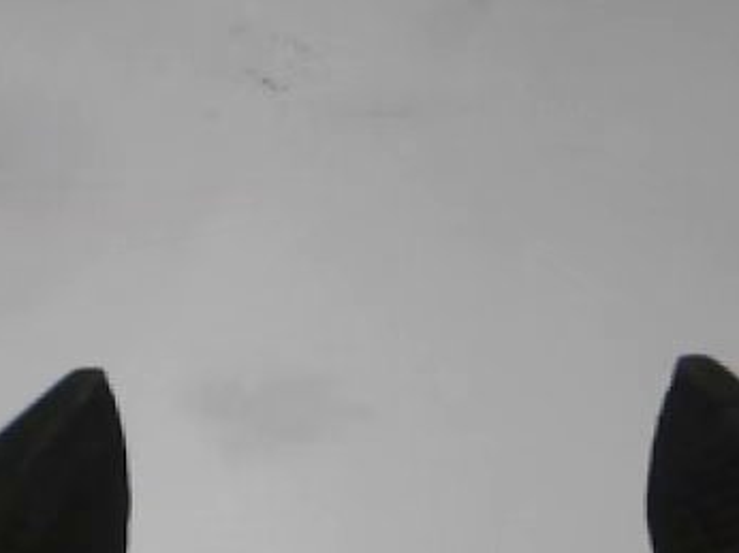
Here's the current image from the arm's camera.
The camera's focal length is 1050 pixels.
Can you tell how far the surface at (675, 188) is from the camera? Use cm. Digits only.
41.4

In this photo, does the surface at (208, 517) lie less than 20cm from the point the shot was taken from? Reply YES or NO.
NO

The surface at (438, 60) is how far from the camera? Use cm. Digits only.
46.5

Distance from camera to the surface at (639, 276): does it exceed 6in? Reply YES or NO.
YES

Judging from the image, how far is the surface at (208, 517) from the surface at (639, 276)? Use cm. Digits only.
17.7

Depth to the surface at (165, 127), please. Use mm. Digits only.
447

